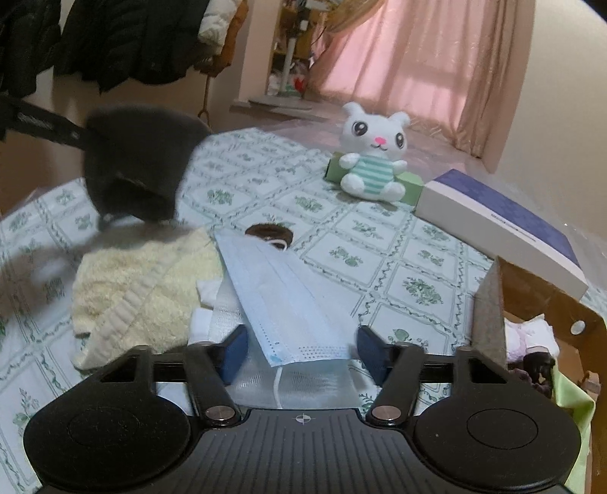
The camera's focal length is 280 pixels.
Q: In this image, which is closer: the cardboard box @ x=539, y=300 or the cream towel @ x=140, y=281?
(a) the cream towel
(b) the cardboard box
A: (a)
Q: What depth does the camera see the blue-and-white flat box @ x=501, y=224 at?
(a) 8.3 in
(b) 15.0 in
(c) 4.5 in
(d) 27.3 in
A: (b)
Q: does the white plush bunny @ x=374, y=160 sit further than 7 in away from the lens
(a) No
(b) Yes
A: (b)
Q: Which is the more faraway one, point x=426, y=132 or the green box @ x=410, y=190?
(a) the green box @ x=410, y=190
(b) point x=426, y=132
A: (b)
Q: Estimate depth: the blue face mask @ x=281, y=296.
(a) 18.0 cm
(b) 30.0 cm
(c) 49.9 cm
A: (a)
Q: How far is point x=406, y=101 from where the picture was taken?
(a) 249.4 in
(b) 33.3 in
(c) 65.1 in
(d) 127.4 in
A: (c)
